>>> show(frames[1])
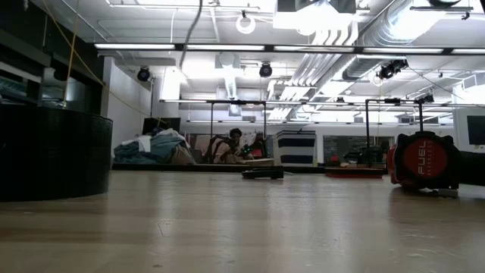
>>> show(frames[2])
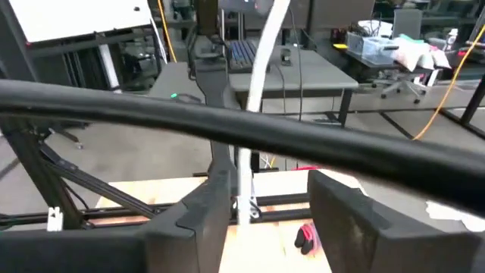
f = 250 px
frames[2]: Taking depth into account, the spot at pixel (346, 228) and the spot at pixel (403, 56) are 7 ft apart.
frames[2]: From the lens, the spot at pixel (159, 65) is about 10 ft away.
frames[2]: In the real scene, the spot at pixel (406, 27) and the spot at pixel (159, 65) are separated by 10 ft, point to point.
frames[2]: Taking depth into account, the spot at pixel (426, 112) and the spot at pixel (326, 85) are 9 ft apart.
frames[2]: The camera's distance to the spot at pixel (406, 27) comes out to 9 ft.
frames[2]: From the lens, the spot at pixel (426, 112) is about 10 ft away.
